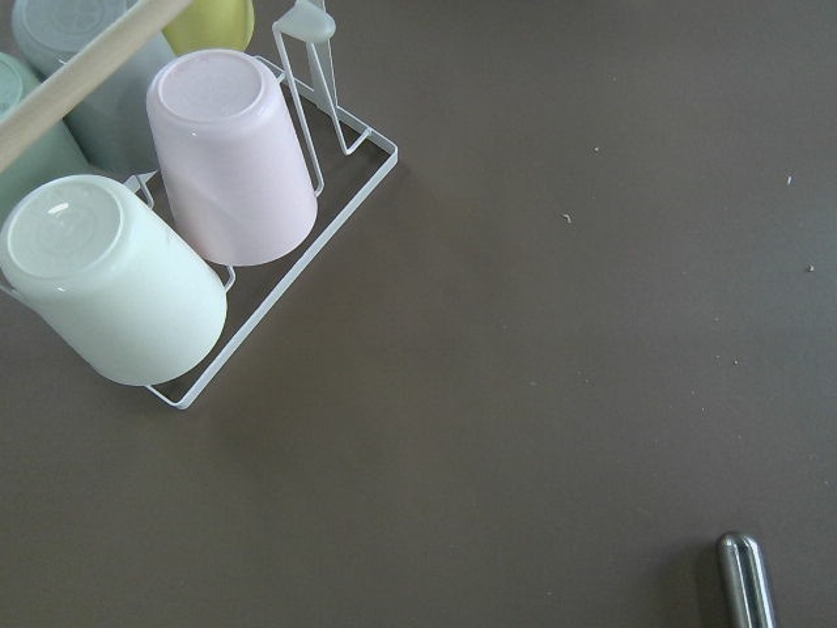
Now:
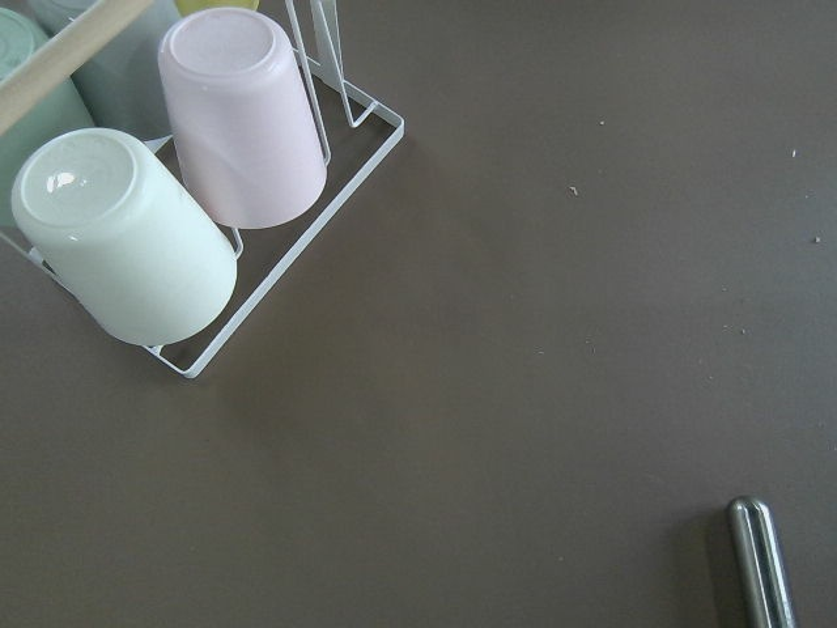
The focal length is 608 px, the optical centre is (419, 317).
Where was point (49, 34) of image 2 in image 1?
[38, 77]
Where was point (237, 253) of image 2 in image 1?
[227, 285]
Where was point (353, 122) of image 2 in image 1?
[347, 149]
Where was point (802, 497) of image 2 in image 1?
[792, 531]
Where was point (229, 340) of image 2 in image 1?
[221, 370]
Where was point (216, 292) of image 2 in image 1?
[205, 333]
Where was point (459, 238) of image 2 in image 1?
[452, 267]
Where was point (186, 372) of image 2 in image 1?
[177, 403]
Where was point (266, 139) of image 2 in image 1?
[255, 182]
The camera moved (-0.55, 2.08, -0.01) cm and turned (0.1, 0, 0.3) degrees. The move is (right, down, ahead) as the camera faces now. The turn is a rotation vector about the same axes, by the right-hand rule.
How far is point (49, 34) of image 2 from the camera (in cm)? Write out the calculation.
In image 1: (38, 77)
Lens distortion: small
With the camera's turn undone = (38, 77) rotated by (-0.1, 0, -0.3) degrees = (37, 80)
Disparity in y = 80 - 34 = 46 px
Pixels from centre = 80 - 317 = -237 px
Depth = (focal length × move down - pixels from centre × move ahead) / disparity = (608 × 2.08 - (-237) × (-0.01)) / 46 = (1264.64 - 2.37) / 46 = 1262.27 / 46 = 27.4 cm
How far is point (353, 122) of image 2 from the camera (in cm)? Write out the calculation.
In image 1: (347, 149)
Lens distortion: small
With the camera's turn undone = (347, 149) rotated by (-0.1, 0, -0.3) degrees = (346, 151)
Disparity in y = 151 - 122 = 29 px
Pixels from centre = 151 - 317 = -166 px
Depth = (focal length × move down - pixels from centre × move ahead) / disparity = (608 × 2.08 - (-166) × (-0.01)) / 29 = (1264.64 - 1.66) / 29 = 1262.98 / 29 = 43.6 cm
